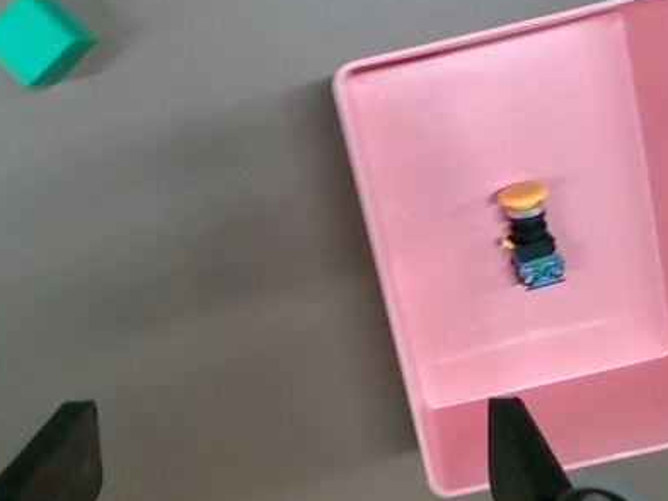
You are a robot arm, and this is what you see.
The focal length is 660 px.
Pointing the fingers straight at the glossy pink plastic rectangular bin near (590, 103) calls for a shift of 21.5cm right and 7.0cm up.
The distance separating the green cube from the fingertips is 38.9cm.
Along the tool axis, the glossy pink plastic rectangular bin near (590, 103) sits beyond the tool tip by 36.7cm.
